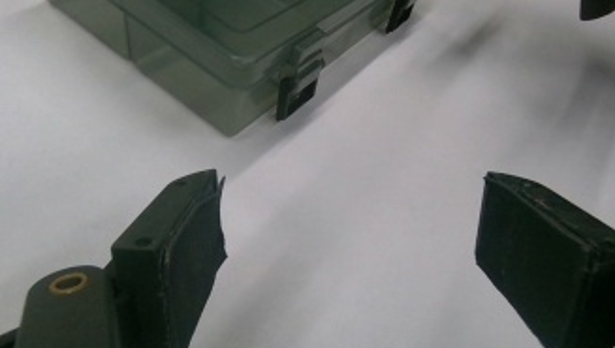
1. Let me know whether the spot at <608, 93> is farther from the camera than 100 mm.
Yes
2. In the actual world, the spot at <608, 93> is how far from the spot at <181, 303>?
About 349 mm
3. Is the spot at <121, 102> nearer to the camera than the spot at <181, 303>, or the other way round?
The spot at <181, 303>
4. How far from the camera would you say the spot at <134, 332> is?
About 70 mm
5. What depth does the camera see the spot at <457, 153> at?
About 224 mm
